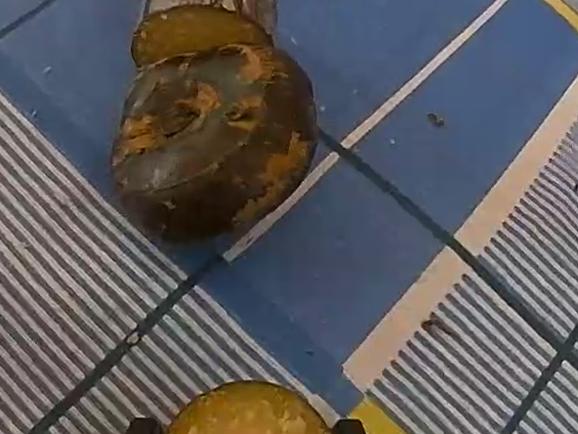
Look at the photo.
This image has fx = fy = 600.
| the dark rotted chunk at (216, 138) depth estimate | 11.4 centimetres. |
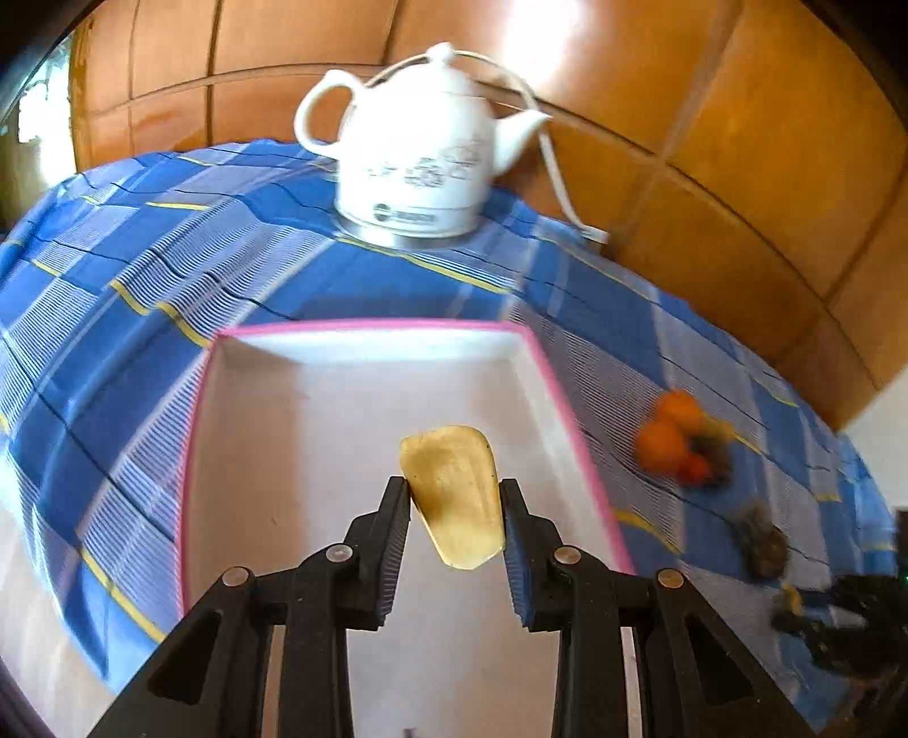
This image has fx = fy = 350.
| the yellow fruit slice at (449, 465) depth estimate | 11.2 centimetres. |
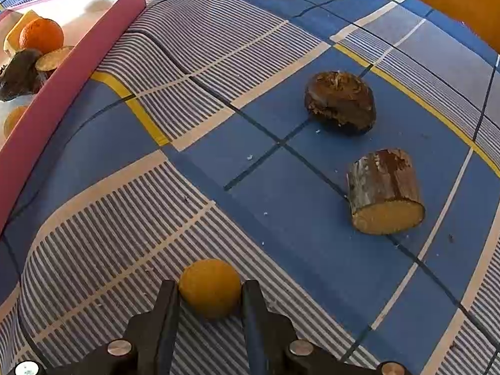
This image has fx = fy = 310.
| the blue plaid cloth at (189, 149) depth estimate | 16.3 centimetres. |
